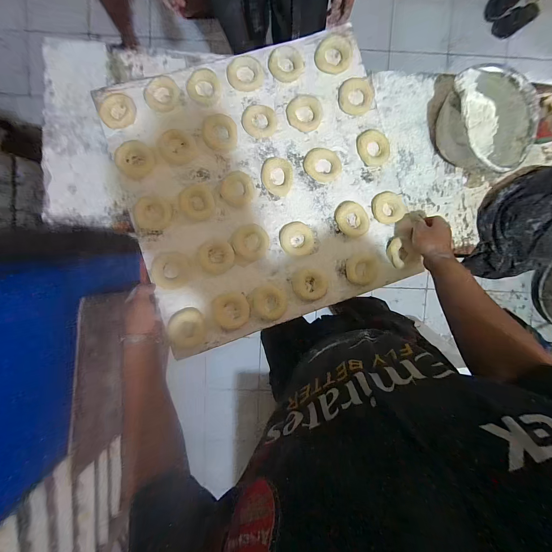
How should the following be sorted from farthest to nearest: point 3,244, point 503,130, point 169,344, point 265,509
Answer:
point 3,244 → point 503,130 → point 169,344 → point 265,509

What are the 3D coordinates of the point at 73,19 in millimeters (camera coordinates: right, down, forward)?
(-1155, -1459, 1488)

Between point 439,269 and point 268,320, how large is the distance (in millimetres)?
337

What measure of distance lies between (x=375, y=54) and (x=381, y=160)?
4.579ft

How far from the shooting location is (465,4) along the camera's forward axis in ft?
4.397

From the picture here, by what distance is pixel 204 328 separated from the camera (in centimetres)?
51.5

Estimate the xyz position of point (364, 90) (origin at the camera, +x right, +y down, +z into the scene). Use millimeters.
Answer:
(199, -416, 586)

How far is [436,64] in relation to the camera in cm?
146.0

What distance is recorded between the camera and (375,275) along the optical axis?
0.578 meters

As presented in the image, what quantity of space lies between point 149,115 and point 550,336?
232.9 centimetres

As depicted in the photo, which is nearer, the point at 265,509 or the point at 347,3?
the point at 265,509

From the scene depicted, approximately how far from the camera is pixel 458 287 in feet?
1.444

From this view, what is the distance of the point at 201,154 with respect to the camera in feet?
1.817

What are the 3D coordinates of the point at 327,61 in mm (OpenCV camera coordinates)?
(113, -475, 578)

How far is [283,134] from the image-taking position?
0.572 meters

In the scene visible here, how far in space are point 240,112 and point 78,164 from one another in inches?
15.49

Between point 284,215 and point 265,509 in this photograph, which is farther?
point 284,215

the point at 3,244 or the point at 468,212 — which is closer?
the point at 468,212

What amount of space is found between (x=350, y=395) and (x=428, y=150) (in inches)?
23.68

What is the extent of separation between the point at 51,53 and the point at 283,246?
0.662 meters

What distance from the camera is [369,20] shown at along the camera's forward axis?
1.416 m

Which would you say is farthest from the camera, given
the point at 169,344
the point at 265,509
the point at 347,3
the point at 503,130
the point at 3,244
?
the point at 3,244

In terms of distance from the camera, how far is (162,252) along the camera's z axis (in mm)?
518
